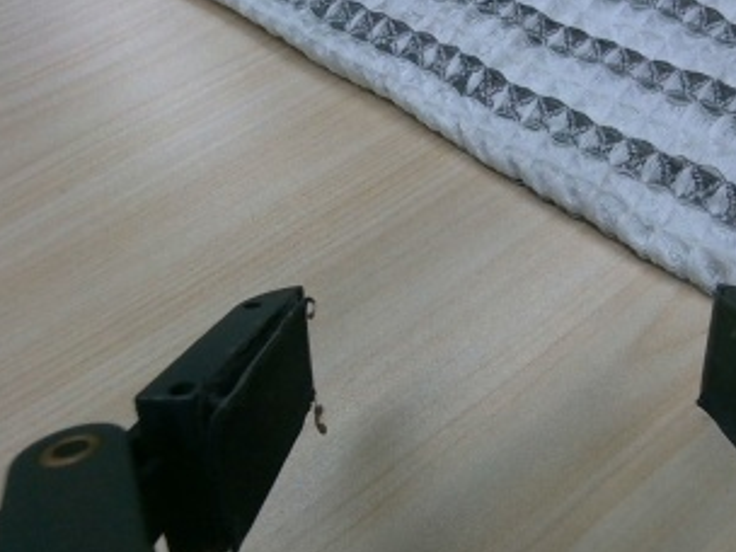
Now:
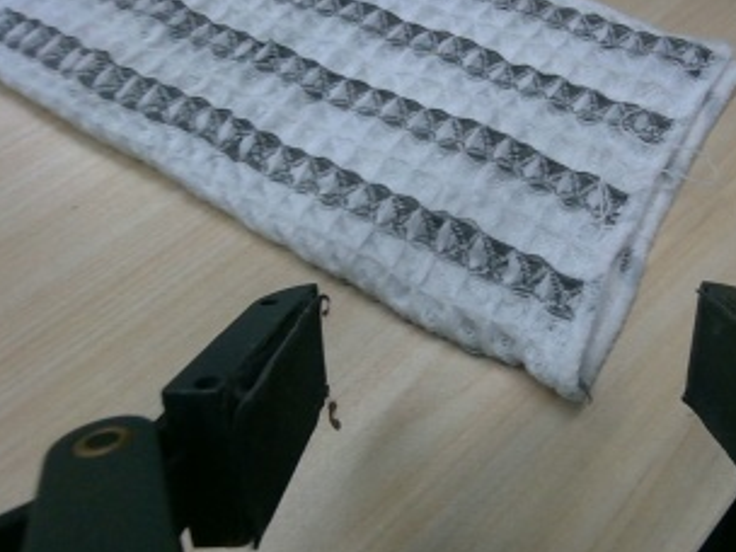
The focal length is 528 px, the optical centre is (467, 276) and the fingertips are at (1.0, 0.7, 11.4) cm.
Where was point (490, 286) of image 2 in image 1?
[734, 233]
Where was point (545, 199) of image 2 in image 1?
out of view
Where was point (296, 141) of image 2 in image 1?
[522, 81]
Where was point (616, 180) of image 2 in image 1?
out of view
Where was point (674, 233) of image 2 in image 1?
out of view
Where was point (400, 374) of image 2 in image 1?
[638, 310]
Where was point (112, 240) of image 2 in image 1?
[345, 159]
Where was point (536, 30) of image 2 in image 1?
out of view
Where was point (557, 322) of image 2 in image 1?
out of view
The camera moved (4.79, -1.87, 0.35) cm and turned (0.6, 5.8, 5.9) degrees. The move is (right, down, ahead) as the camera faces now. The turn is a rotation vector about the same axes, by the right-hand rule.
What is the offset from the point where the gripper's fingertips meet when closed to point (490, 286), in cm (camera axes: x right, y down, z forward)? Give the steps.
In image 1: (734, 233)
Lens distortion: small
Corrected for the turn = (734, 233) rotated by (-0.6, -5.8, -5.9) degrees = (665, 217)
Disparity in x = 665 − 490 = 175 px
Pixels from centre = 665 − 467 = 198 px
Depth = (focal length × move right − pixels from centre × move ahead) ÷ disparity = (528 × 4.79 − 198 × 0.35) ÷ 175 = (2529.12 − 69.3) ÷ 175 = 2459.82 ÷ 175 = 14.1 cm
Right of the camera = (x − centre x) × depth ÷ focal length = (490 − 467) × 14.1 ÷ 528 = 0.6 cm
Down from the camera = (y − centre y) × depth ÷ focal length = (286 − 276) × 14.1 ÷ 528 = 0.3 cm
Offset = (right, down, depth) − fingertips = (0.6, 0.3, 14.1) − (1.0, 0.7, 11.4) = (-0.4, -0.4, 2.7) cm
Between the fingers? no
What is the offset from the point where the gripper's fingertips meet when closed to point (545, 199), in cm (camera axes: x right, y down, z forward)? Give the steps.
In image 1: out of view, so can't triangulate
Depth ≈ 15.4 cm
Right of the camera = (x − centre x) × depth ÷ focal length = (545 − 467) × 15.4 ÷ 528 = 2.3 cm
Down from the camera = (y − centre y) × depth ÷ focal length = (199 − 276) × 15.4 ÷ 528 = -2.2 cm
Offset = (right, down, depth) − fingertips = (2.3, -2.2, 15.4) − (1.0, 0.7, 11.4) = (1.3, -2.9, 4.0) cm
Between the fingers? no
